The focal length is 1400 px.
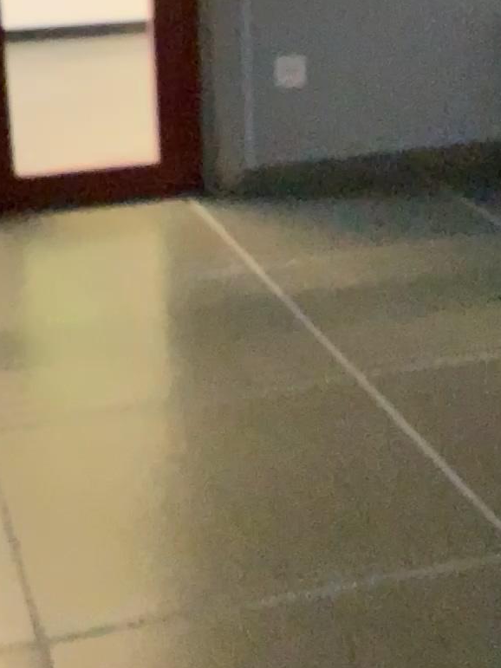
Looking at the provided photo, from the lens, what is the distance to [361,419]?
2.53 metres

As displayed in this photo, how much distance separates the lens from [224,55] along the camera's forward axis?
3.83 m

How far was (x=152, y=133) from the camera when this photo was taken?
3.93m

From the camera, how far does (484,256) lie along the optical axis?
335 cm

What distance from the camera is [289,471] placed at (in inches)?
92.8

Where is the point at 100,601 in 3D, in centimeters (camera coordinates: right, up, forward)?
(-21, -37, 201)

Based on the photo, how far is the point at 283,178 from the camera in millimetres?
3945

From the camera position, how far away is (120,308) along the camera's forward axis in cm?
305

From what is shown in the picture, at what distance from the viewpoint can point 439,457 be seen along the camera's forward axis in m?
2.39

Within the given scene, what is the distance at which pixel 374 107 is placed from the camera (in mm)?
3995
